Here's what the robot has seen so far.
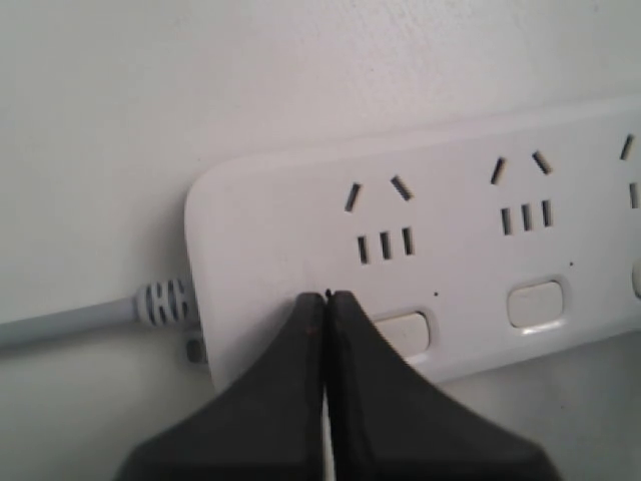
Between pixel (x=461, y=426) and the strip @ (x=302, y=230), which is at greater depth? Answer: The strip @ (x=302, y=230)
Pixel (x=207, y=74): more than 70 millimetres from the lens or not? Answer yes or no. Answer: Yes
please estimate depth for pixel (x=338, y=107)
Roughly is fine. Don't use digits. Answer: One hundred forty-eight millimetres
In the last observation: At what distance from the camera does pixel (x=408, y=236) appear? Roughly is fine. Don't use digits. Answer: One hundred thirty-two millimetres
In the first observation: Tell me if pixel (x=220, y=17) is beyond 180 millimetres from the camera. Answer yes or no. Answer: No
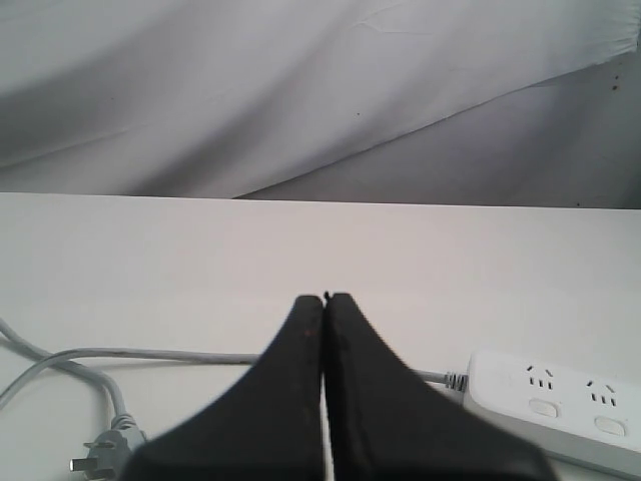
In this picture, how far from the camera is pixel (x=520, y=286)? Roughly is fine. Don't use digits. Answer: Five hundred twenty-seven millimetres
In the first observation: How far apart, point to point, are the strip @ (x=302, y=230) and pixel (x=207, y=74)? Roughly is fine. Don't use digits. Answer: Fifty-four millimetres
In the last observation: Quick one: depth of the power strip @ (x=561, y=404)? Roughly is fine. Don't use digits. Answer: Three hundred forty-three millimetres
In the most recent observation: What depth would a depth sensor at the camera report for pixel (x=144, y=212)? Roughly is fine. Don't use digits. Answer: Six hundred thirty millimetres
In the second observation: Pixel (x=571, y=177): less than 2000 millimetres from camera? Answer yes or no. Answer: Yes
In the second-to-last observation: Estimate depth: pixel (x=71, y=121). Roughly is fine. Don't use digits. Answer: One hundred thirty-two millimetres
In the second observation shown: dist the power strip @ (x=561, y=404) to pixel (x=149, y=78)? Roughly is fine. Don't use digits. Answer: Six hundred eighty-nine millimetres
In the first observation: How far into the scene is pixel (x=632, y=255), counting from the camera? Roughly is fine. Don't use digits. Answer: One hundred forty-eight millimetres
